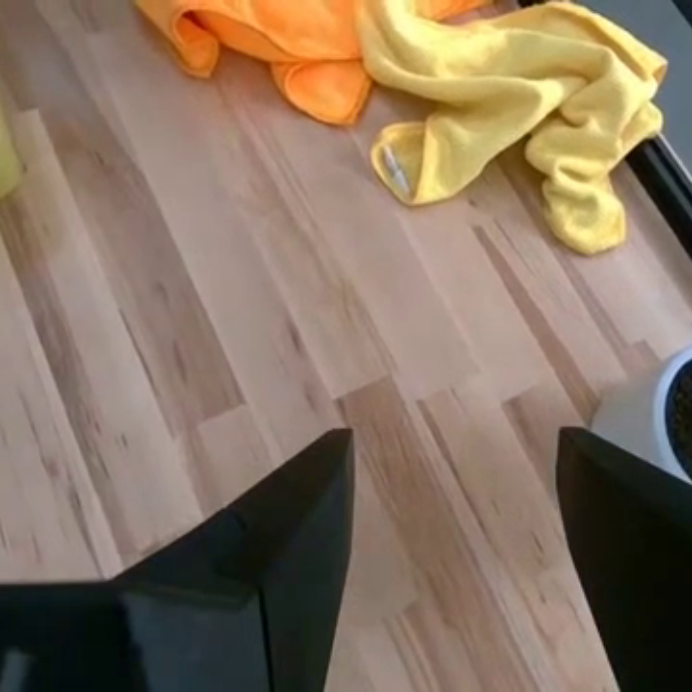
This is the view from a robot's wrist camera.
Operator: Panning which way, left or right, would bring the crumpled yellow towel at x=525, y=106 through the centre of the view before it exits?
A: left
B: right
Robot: B: right
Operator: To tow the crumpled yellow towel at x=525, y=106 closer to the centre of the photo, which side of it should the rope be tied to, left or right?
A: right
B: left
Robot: B: left
